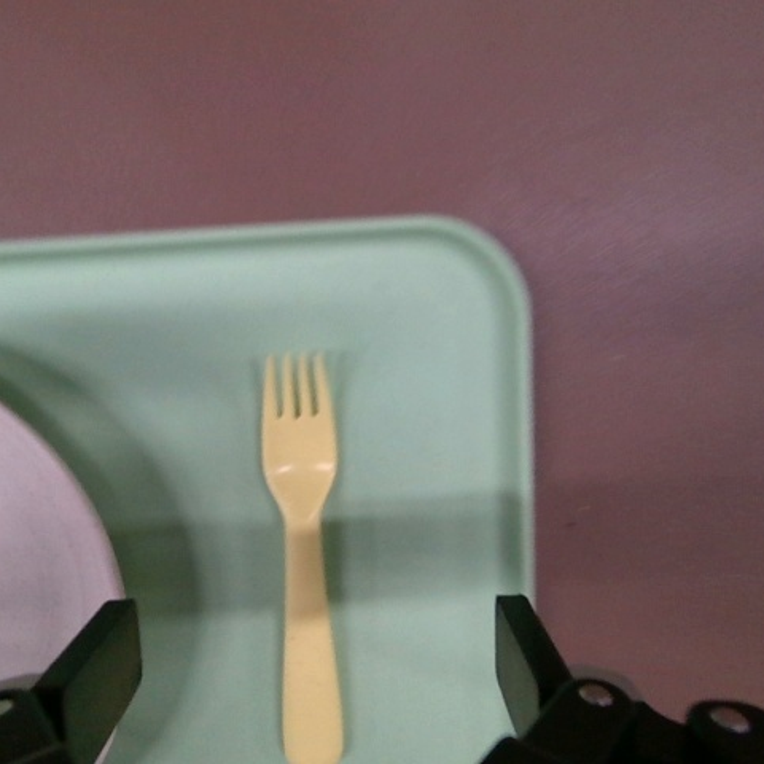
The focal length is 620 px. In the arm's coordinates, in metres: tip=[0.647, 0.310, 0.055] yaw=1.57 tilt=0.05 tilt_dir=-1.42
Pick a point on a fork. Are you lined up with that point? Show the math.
Fork: at (303, 557)
Where the gripper would land: (335, 531)
Gap right in the picture ≈ -0.012 m
Gap up in the picture ≈ -0.008 m
Picture right, in the arm's axes = (cos(yaw), sin(yaw)) = (cos(1.57), sin(1.57)) = (0.001, 1.000)
Picture up, in the arm's axes = (-sin(yaw), cos(yaw)) = (-1.000, 0.001)
Move = gap right · picture right + gap up · picture up = -0.012 · (0.001, 1.000) + (-0.008) · (-1.000, 0.001) = (0.008, -0.012) m
Target = tip + move = (0.647, 0.310) + (0.008, -0.012) = (0.655, 0.298) m
Distance to move = √(0.008² + (-0.012)²) = 0.014 m
Lined up (within 0.02 m)? 0.014 < 0.02, so yes
